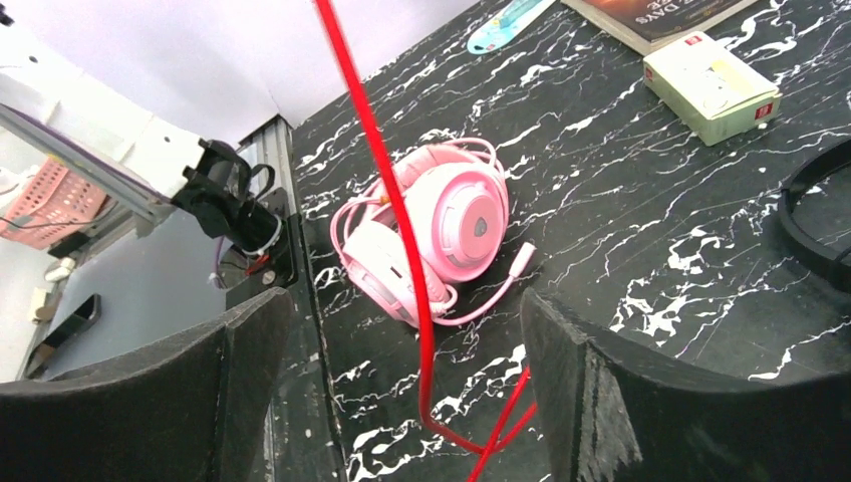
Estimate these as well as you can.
Suppose the image were accidentally flipped horizontally. Would the ear cup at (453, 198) then show up to the right or left of the black headphones? right
If the ear cup were slid straight toward the black headphones, would it move right or left across the image? right
Would the NumPy slice img[:, img.shape[1] // 2:] include the pale green box at (722, 97)? yes
